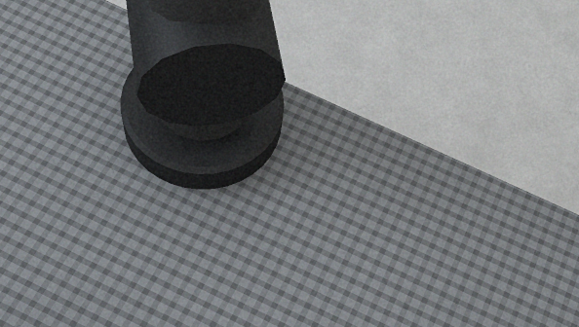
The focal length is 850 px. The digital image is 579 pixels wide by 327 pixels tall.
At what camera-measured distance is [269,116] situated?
0.680 meters

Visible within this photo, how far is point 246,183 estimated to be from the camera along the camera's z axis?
689mm

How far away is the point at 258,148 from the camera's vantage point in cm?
66.6

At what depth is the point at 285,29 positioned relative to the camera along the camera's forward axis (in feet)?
5.024

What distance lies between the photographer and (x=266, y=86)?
58.0 cm

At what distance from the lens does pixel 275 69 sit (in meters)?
0.563

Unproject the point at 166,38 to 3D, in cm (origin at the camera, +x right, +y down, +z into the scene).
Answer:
(-7.7, -7.9, 53.6)

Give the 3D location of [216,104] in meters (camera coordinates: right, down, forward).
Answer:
(-0.050, -0.041, 0.590)

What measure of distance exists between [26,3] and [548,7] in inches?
44.57

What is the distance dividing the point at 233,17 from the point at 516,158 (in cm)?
100.7

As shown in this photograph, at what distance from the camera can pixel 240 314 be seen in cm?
63.7

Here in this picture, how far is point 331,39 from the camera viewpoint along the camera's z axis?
153.0 centimetres

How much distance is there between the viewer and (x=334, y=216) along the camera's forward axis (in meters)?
0.681

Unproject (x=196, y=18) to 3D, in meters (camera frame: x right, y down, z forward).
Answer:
(-0.058, -0.090, 0.528)
